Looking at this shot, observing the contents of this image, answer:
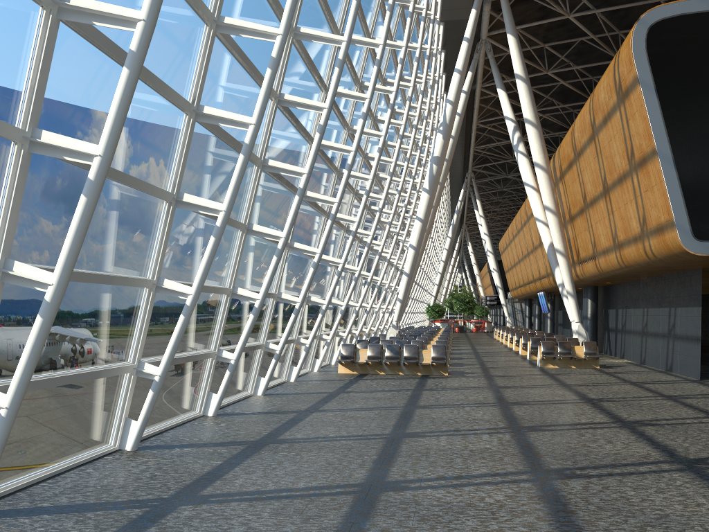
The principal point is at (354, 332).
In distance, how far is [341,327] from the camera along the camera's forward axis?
22417 millimetres

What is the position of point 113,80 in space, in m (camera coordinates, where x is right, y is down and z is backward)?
(-2.40, -2.52, -6.09)

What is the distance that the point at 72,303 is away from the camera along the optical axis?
6373 millimetres

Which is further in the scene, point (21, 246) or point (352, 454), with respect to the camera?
point (352, 454)

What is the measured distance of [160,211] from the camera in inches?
300

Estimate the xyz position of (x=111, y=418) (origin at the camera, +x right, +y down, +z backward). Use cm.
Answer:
(-310, 110, -778)

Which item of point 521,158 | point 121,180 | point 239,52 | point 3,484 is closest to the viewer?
point 3,484

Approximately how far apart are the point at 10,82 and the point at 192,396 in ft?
20.3

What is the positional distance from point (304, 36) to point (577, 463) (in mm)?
7917

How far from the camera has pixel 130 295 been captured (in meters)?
7.46

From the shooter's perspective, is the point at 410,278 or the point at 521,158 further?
the point at 521,158

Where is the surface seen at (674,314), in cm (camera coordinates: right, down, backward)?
(972, -55, -1854)

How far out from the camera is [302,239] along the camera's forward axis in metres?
14.2

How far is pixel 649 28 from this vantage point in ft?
43.2

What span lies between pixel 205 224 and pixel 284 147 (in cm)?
317

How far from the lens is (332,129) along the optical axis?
14.3 metres

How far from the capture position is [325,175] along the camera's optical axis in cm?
1473

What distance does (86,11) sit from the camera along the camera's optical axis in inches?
196

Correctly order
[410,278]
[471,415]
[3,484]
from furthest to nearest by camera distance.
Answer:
[410,278]
[471,415]
[3,484]

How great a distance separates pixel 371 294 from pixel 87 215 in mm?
22835

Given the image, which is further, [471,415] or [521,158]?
[521,158]

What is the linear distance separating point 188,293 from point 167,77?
2.53 meters

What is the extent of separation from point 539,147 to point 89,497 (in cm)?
2138
